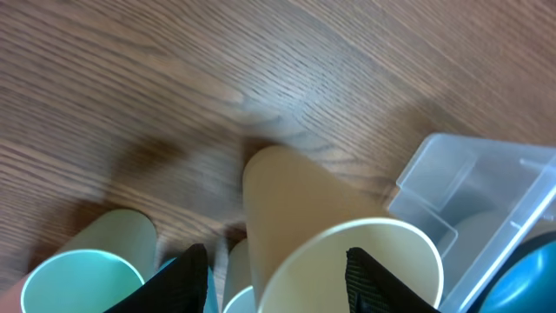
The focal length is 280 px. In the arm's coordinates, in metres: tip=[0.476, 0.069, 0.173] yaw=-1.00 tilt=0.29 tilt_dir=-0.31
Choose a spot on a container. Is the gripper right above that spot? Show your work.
Container: pixel (475, 183)
Where the gripper would land: (234, 143)
Gap right in the image ~ 0.263 m
Gap up in the image ~ -0.051 m
Image right, in the arm's axes = (cos(yaw), sin(yaw)) = (cos(-1.00), sin(-1.00)) = (0.540, -0.841)
Image up, in the arm's axes = (-sin(yaw), cos(yaw)) = (0.841, 0.540)
Move = gap right * image right + gap up * image up = 0.263 * (0.540, -0.841) + (-0.051) * (0.841, 0.540) = (0.099, -0.249) m
Target = tip + move = (0.476, 0.069) + (0.099, -0.249) = (0.575, -0.180) m
Length of the move = sqrt(0.099**2 + (-0.249)**2) = 0.268 m
Lined up (within 0.02 m)? 0.268 >= 0.02, so no
